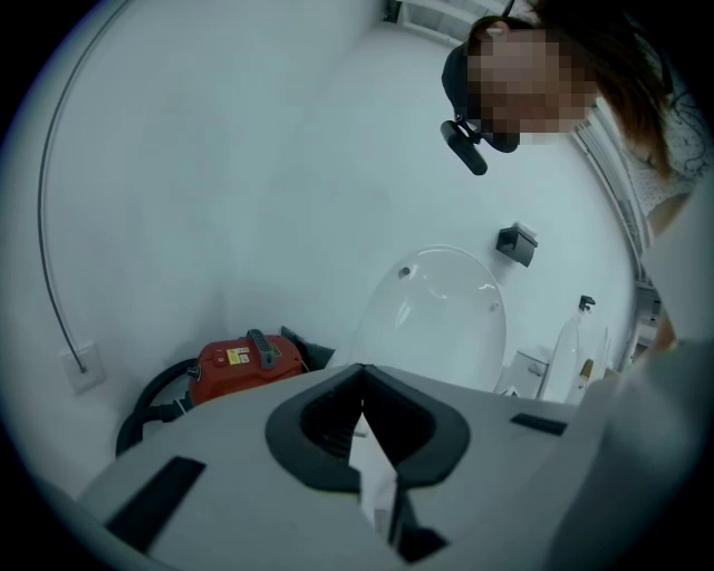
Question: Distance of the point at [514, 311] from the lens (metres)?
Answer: Approximately 0.688 m.

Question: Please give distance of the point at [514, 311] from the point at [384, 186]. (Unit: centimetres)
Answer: Approximately 88.9 cm.

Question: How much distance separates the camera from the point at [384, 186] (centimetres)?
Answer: Approximately 61.5 cm.

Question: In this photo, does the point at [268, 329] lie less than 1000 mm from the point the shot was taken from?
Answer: Yes.

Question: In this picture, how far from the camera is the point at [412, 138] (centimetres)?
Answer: Approximately 58.7 cm.

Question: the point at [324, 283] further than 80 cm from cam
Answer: No.

